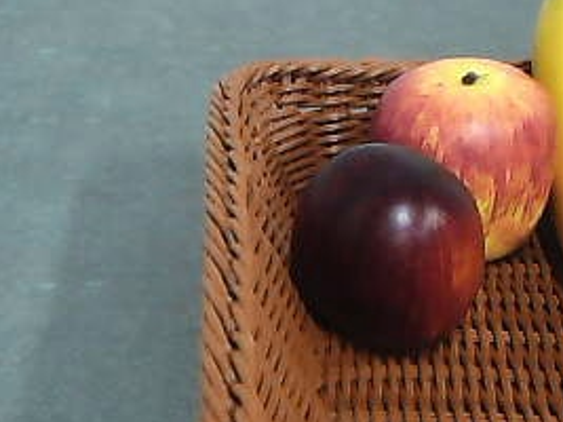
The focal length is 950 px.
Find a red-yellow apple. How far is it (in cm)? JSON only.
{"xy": [469, 110], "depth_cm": 34.0}
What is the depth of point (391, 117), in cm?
35.7
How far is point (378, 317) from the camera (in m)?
0.309
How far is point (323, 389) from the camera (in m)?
0.309
